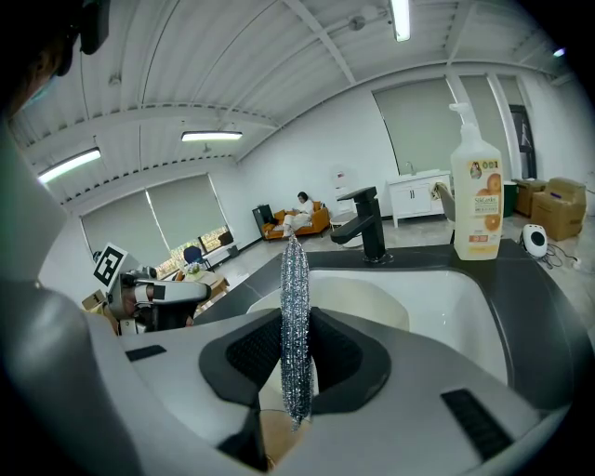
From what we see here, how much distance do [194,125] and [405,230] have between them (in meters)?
3.830

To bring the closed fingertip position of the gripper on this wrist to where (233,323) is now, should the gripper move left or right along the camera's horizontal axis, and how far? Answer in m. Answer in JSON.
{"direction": "left", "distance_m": 0.031}

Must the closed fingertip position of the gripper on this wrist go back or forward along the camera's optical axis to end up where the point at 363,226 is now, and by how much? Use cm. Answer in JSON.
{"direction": "forward", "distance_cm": 16.0}

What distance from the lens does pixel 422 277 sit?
0.227 m

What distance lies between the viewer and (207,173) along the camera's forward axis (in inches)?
124.27

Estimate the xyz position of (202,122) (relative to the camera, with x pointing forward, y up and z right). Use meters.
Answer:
(1.684, 1.950, -1.627)

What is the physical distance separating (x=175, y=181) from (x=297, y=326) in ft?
13.693

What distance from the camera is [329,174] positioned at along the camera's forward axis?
2.675 meters

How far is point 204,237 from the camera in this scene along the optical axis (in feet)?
10.513

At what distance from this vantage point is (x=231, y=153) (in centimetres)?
345.4

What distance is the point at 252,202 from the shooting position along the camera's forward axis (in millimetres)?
4097

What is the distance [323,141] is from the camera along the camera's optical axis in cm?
246.5

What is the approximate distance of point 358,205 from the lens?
29.7 cm

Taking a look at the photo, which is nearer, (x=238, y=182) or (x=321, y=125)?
(x=321, y=125)

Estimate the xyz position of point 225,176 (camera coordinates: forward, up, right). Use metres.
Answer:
(3.498, 1.730, -2.055)

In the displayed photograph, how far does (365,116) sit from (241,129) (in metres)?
2.505

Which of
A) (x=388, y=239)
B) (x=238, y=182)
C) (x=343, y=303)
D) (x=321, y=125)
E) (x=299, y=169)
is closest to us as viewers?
(x=343, y=303)

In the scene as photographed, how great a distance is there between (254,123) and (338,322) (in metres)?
3.299

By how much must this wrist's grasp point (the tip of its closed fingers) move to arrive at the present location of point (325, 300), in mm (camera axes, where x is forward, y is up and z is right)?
(230, -107, 76)

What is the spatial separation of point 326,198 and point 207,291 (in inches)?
117.83

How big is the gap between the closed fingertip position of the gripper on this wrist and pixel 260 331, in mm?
38

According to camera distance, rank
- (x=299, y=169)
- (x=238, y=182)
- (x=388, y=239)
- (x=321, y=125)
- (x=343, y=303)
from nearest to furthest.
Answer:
(x=343, y=303)
(x=388, y=239)
(x=321, y=125)
(x=299, y=169)
(x=238, y=182)

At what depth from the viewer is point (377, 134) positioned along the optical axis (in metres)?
1.931

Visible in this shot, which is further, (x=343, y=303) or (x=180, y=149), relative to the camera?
(x=180, y=149)

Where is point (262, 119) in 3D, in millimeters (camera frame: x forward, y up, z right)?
(2385, 2481, -758)

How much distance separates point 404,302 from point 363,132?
2.879m

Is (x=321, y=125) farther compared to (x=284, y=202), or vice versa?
(x=284, y=202)
